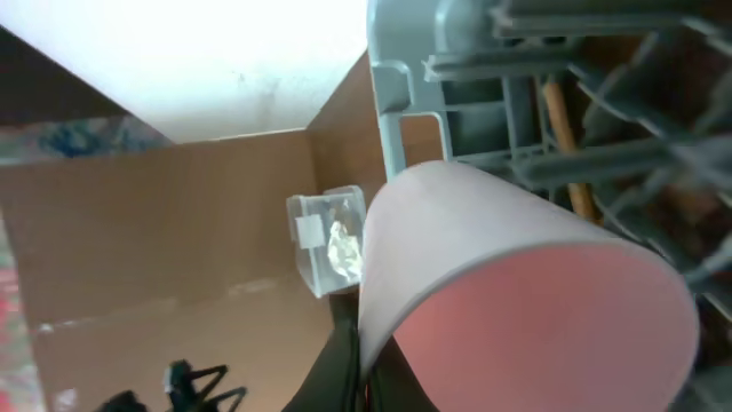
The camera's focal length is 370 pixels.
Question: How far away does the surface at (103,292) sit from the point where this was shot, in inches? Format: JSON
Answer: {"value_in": 35.8}

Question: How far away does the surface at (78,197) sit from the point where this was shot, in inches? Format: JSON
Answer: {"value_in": 35.0}

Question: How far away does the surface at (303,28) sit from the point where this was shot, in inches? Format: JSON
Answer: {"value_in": 17.3}

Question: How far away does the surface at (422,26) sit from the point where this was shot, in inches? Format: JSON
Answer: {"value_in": 8.5}

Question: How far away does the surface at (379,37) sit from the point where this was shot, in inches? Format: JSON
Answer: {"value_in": 8.4}

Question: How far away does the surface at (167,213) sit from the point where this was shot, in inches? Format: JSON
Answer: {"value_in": 37.1}

